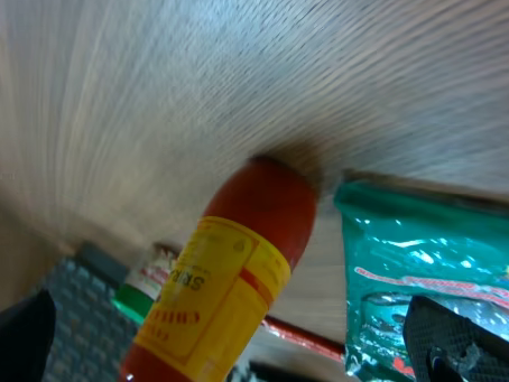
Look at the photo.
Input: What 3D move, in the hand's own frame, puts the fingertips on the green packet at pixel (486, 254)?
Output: Right: 0.116 m; down: 0.028 m; forward: 0.063 m
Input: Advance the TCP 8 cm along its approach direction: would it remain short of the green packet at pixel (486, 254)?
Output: Nope
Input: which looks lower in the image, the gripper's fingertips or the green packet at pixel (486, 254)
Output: The gripper's fingertips
